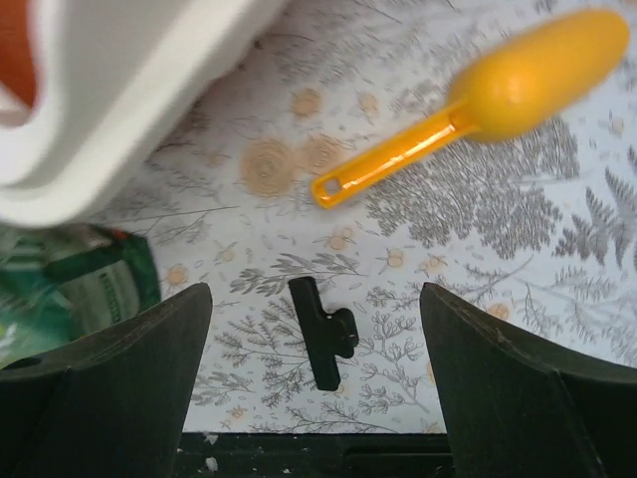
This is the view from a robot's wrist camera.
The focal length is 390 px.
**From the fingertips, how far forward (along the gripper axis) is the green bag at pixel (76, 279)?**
2.2 inches

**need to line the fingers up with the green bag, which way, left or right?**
Left

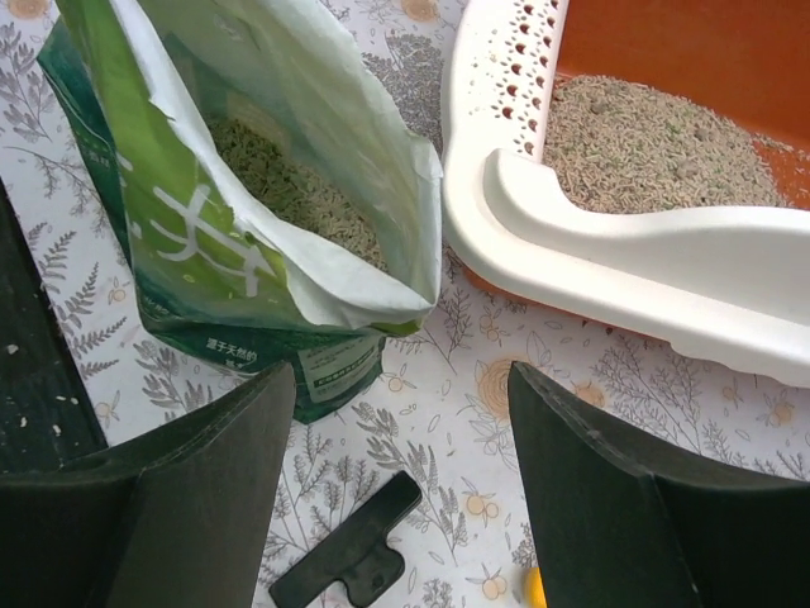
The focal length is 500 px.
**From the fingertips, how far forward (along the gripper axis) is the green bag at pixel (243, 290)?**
0.4 inches

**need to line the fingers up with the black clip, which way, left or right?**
Left

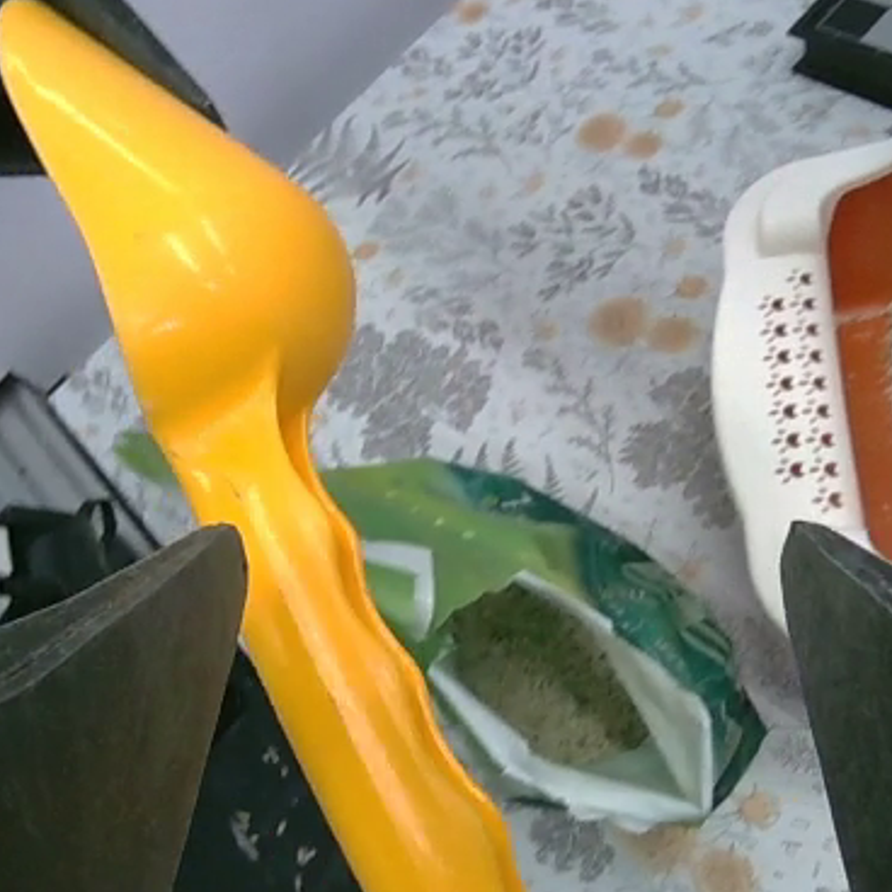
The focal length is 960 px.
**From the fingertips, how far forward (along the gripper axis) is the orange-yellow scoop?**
2.0 inches

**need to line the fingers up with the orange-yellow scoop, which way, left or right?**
Left

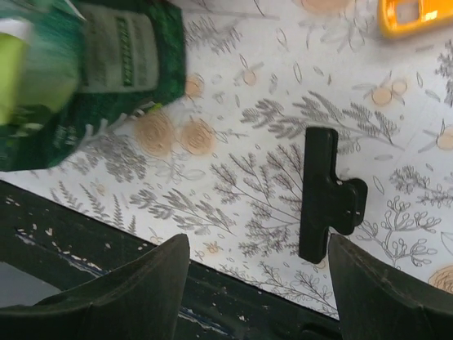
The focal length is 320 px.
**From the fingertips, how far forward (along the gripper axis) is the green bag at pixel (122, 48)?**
4.3 inches

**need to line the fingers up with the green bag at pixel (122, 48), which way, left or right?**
Left

